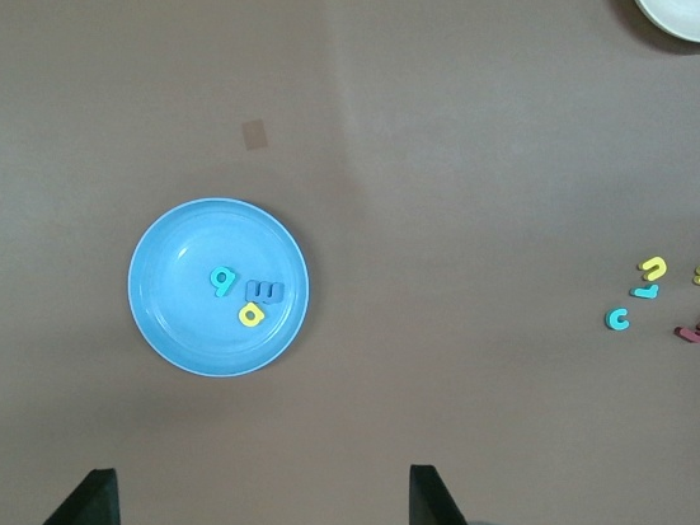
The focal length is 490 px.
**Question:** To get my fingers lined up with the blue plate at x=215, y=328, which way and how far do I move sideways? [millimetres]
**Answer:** left: 84 millimetres

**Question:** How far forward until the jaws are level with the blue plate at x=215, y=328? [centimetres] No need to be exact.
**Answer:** 40 centimetres

